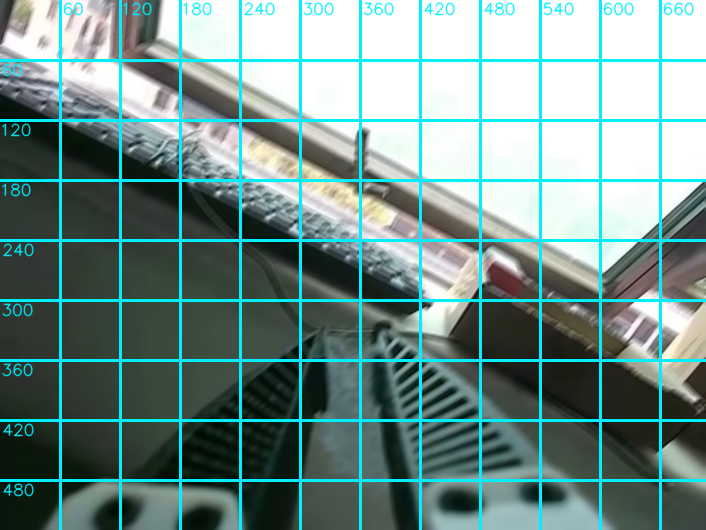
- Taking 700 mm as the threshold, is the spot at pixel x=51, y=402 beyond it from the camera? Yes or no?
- no
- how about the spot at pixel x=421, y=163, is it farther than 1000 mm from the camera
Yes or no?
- no
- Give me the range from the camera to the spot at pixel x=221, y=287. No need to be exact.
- approx. 392 mm
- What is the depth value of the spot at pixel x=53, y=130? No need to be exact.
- approx. 347 mm
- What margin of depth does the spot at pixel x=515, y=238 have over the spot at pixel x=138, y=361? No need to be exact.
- approx. 341 mm
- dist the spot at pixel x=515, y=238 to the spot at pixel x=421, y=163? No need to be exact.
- approx. 185 mm
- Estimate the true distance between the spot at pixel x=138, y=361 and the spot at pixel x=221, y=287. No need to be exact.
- approx. 110 mm
